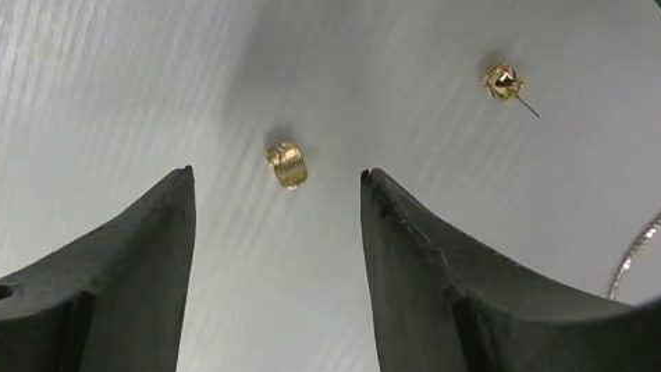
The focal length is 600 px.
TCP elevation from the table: 2.9 centimetres
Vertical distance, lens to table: 16.0 centimetres
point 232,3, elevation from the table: 0.0 centimetres
